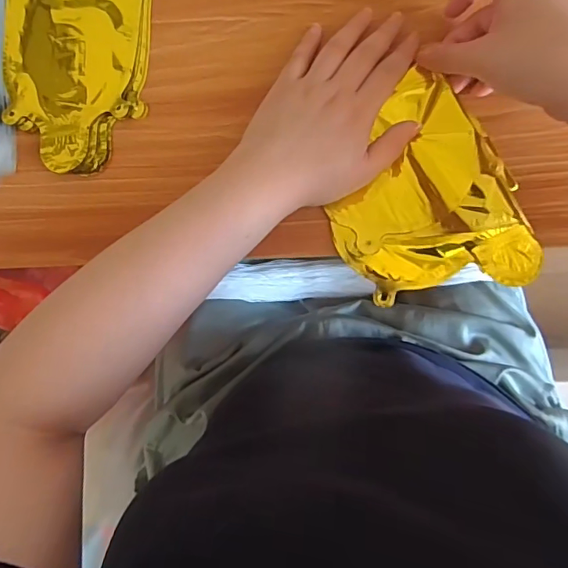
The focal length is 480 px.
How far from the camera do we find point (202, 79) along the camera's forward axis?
0.354 metres

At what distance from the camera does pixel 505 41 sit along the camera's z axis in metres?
0.288

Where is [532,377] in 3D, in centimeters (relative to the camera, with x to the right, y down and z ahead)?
(25.7, 8.9, 57.3)

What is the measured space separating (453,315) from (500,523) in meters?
0.368

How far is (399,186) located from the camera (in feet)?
1.192

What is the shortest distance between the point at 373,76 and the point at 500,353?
364 millimetres

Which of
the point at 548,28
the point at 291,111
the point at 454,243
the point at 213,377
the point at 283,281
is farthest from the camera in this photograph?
the point at 283,281

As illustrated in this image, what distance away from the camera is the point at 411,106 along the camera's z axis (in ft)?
1.175

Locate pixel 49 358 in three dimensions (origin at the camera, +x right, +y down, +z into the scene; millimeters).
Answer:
(-149, 45, 298)

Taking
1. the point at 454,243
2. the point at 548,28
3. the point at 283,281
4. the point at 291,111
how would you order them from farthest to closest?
1. the point at 283,281
2. the point at 454,243
3. the point at 291,111
4. the point at 548,28

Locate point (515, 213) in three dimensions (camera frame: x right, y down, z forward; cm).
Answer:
(16.1, -5.5, 35.9)

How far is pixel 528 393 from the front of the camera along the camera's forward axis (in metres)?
0.569

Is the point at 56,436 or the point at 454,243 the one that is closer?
the point at 56,436

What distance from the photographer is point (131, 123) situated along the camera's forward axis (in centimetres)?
35.4

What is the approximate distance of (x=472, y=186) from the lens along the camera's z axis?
35.4 cm

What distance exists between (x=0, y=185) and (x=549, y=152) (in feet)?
1.396

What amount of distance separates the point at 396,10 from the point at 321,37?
62 mm

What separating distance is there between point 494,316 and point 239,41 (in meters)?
0.420

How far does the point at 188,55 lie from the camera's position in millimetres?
352

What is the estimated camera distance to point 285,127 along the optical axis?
32.3cm

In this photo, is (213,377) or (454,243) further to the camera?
(213,377)

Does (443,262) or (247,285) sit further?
(247,285)

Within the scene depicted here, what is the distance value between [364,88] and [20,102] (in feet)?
0.896
